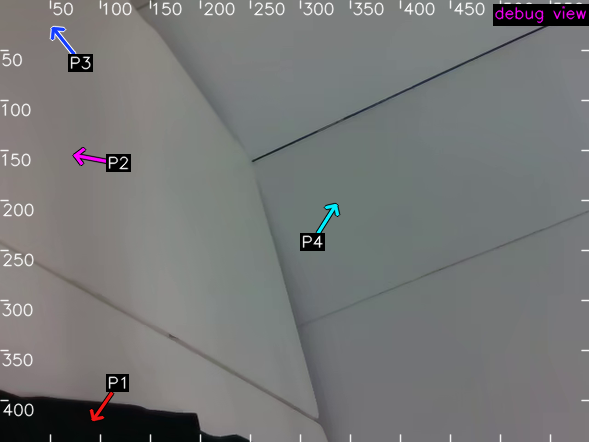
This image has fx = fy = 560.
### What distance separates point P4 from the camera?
Around 1081 mm

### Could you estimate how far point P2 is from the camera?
Around 499 mm

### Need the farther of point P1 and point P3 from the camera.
Point P3

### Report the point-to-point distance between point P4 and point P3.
Around 631 mm

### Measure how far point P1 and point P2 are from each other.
Around 236 mm

